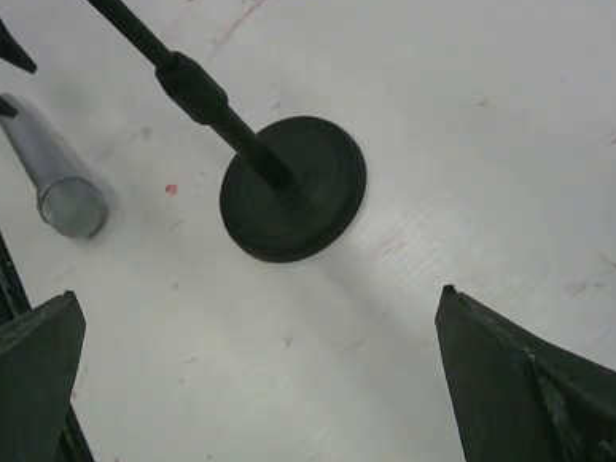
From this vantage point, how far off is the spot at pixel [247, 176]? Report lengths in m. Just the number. 0.450
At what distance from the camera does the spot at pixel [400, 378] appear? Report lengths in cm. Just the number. 36.1
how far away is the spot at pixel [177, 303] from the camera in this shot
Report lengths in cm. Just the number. 45.2
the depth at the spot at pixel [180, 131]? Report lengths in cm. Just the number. 52.4
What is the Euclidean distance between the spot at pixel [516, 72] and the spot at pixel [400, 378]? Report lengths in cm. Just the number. 20.9
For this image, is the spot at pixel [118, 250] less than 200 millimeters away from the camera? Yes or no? no
